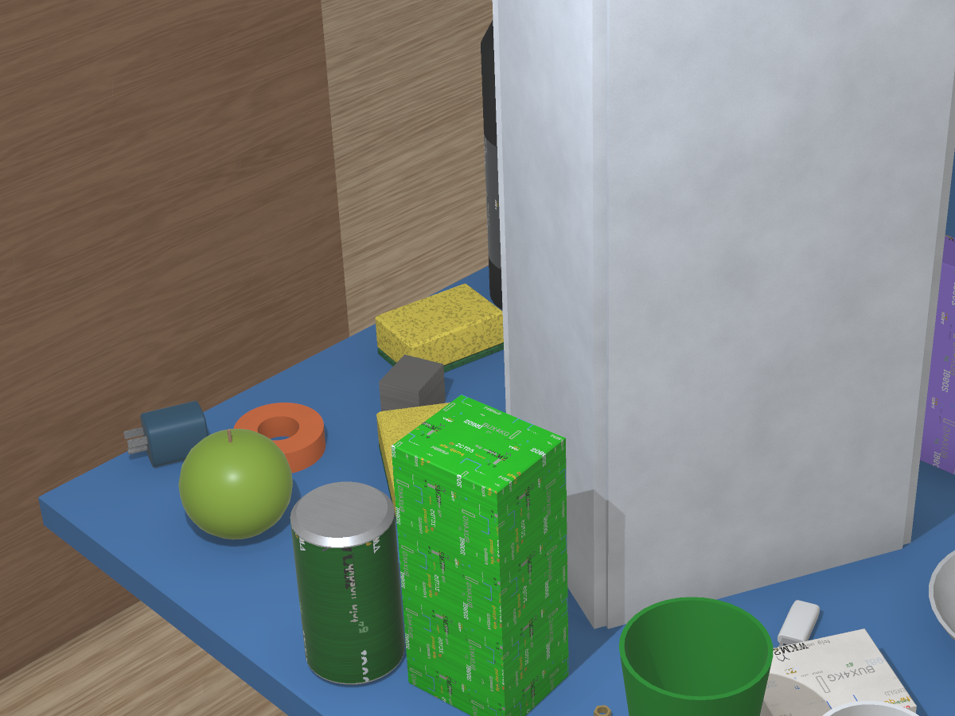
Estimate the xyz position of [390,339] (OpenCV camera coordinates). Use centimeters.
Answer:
(-7.1, -1.5, 155.3)

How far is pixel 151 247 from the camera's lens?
2503 millimetres

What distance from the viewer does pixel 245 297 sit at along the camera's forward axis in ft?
8.713

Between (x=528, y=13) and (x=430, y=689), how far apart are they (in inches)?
17.09

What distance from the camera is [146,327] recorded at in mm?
2550

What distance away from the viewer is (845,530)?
4.330 ft

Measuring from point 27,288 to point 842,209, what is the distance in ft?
4.740

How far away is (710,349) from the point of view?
3.921ft

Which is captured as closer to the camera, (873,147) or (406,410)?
(873,147)

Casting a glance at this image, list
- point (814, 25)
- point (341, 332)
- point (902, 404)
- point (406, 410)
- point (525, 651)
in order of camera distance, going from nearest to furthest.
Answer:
point (814, 25) → point (525, 651) → point (902, 404) → point (406, 410) → point (341, 332)

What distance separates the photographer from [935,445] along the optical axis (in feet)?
4.652

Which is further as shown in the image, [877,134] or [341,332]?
[341,332]

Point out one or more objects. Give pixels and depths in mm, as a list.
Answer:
- plug (798, 623): 1274 mm
- can (348, 581): 1200 mm

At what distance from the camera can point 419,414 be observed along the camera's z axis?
4.762 feet

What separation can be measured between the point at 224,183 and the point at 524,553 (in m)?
1.486

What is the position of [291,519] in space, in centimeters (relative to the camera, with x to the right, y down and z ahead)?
(-11.7, 10.2, 120.8)

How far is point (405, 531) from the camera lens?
1.177 meters

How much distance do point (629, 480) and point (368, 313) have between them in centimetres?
217.5
